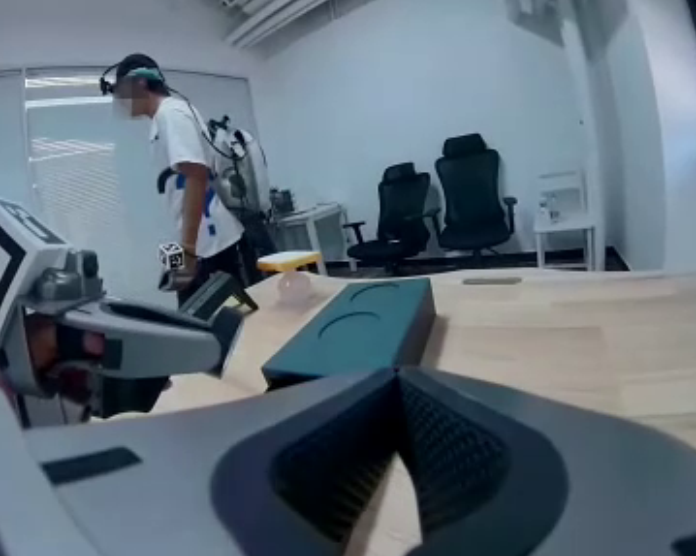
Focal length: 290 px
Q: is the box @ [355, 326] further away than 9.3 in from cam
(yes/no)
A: yes
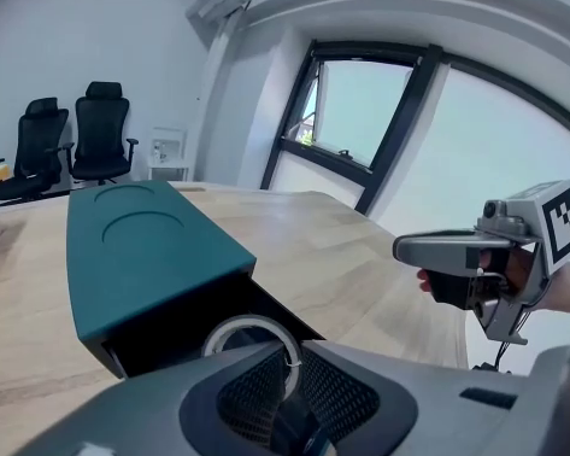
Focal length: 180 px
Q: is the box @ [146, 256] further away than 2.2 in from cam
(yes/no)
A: yes
